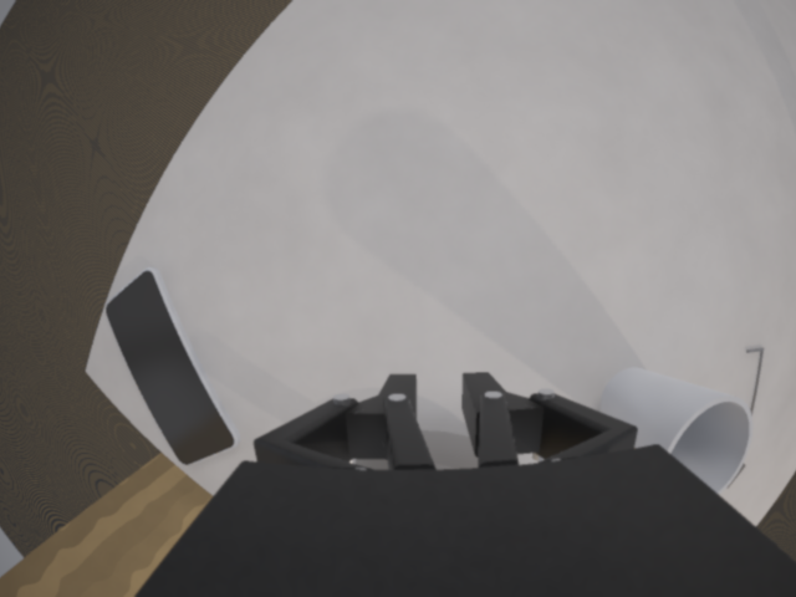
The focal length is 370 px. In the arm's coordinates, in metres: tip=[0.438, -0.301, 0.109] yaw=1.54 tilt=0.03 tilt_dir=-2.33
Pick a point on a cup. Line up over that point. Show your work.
Cup: at (673, 411)
Going straight down, the gripper lands at: (434, 334)
Offset right in the picture ≈ 0.121 m
Offset up in the picture ≈ -0.029 m
Picture right, in the arm's axes = (cos(yaw), sin(yaw)) = (cos(1.54), sin(1.54)) = (0.031, 1.000)
Picture up, in the arm's axes = (-sin(yaw), cos(yaw)) = (-1.000, 0.031)
Move = offset right × picture right + offset up × picture up = 0.121 × (0.031, 1.000) + (-0.029) × (-1.000, 0.031) = (0.033, 0.120) m
New position = tip + move = (0.438, -0.301) + (0.033, 0.120) = (0.471, -0.181) m
Length of the move = √(0.033² + 0.120²) = 0.124 m
Lined up already (within 0.02 m)? 0.124 ≥ 0.02, so no
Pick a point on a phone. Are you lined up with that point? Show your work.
Phone: at (169, 371)
Going straight down, the gripper lands at: (434, 334)
Offset right in the picture ≈ -0.200 m
Offset up in the picture ≈ -0.029 m
Picture right, in the arm's axes = (cos(yaw), sin(yaw)) = (cos(1.54), sin(1.54)) = (0.031, 1.000)
Picture up, in the arm's axes = (-sin(yaw), cos(yaw)) = (-1.000, 0.031)
Move = offset right × picture right + offset up × picture up = -0.200 × (0.031, 1.000) + (-0.029) × (-1.000, 0.031) = (0.023, -0.201) m
New position = tip + move = (0.438, -0.301) + (0.023, -0.201) = (0.461, -0.502) m
Length of the move = √(0.023² + (-0.201)²) = 0.202 m
Lined up (within 0.02 m)? 0.202 ≥ 0.02, so no
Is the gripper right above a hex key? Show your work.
Hex key: at (759, 371)
Going straight down, the gripper lands at: (434, 334)
Offset right in the picture ≈ 0.293 m
Offset up in the picture ≈ -0.047 m
Picture right, in the arm's axes = (cos(yaw), sin(yaw)) = (cos(1.54), sin(1.54)) = (0.031, 1.000)
Picture up, in the arm's axes = (-sin(yaw), cos(yaw)) = (-1.000, 0.031)
Move = offset right × picture right + offset up × picture up = 0.293 × (0.031, 1.000) + (-0.047) × (-1.000, 0.031) = (0.056, 0.292) m
New position = tip + move = (0.438, -0.301) + (0.056, 0.292) = (0.494, -0.009) m
Length of the move = √(0.056² + 0.292²) = 0.297 m
Lined up (within 0.02 m)? 0.297 ≥ 0.02, so no
